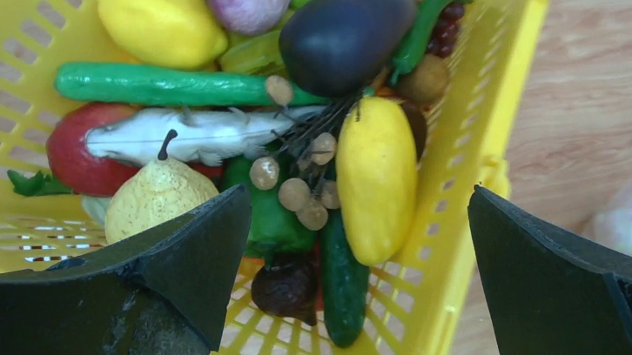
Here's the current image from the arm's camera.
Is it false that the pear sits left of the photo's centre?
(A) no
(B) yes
(A)
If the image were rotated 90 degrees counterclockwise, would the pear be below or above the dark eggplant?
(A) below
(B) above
(A)
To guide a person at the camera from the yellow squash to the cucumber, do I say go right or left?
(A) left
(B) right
(A)
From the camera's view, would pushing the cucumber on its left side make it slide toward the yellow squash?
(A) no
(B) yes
(B)
